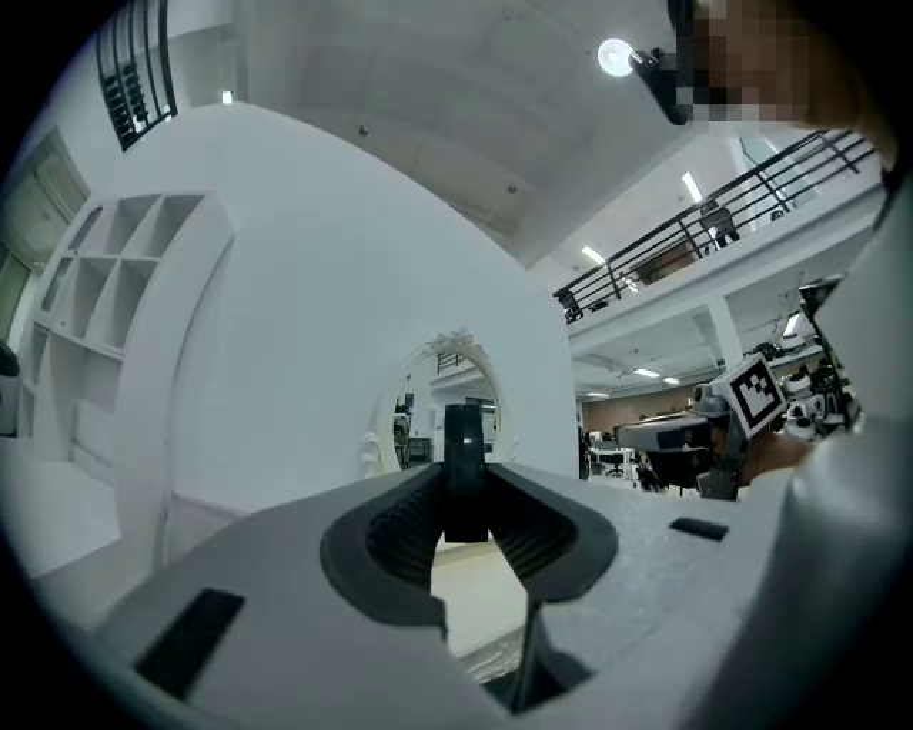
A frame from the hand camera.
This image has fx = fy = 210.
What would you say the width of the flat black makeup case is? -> Somewhere near 19 mm.
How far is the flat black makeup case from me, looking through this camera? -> Roughly 101 mm.
